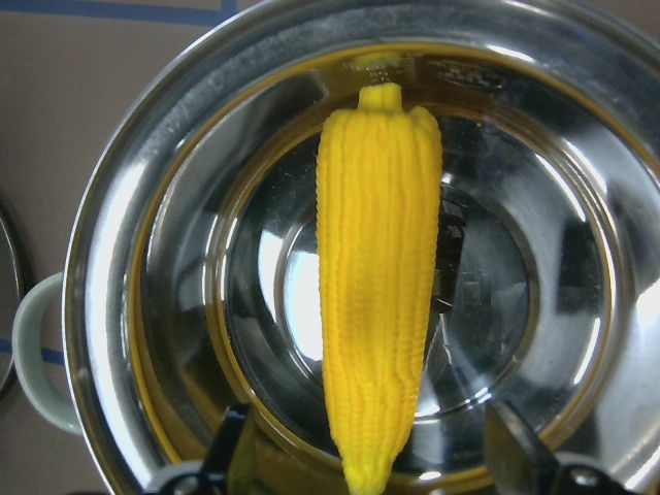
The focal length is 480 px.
how far away is the corn at (x=378, y=165) from the camera in this shot
Report lengths in m. Return JSON.
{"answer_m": 0.178}
which direction should the robot hand go, and how much, to face the corn at (x=378, y=165) straight on
Report lengths in m. Return JSON. Use signs: + is right and up.
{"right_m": 0.005, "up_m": 0.087}
